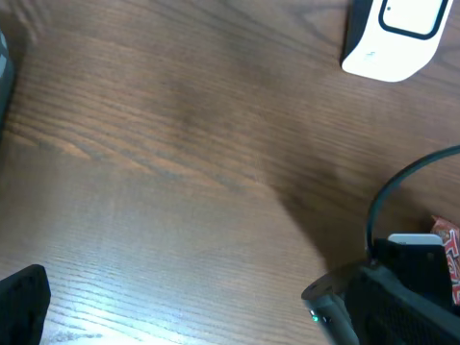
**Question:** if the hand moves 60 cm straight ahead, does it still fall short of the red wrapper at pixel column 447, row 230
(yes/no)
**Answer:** No

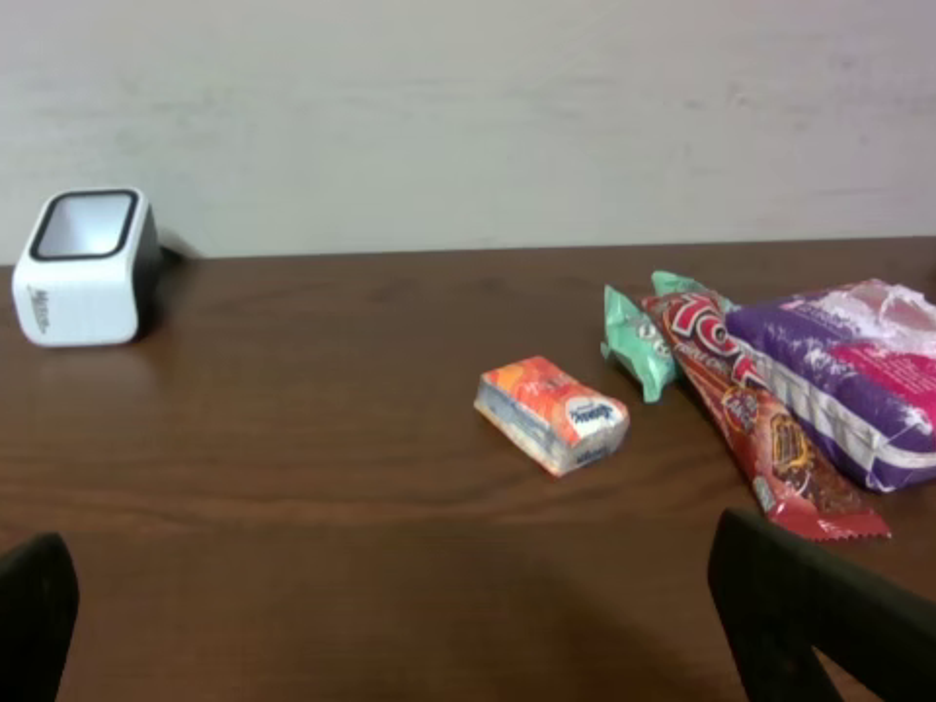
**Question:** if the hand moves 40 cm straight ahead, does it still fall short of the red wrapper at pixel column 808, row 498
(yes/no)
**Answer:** No

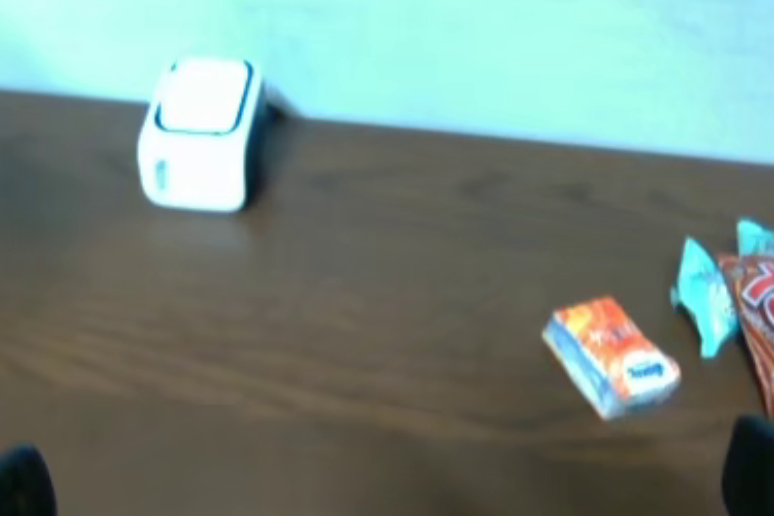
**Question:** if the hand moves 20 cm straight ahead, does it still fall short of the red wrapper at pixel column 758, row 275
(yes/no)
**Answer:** Yes

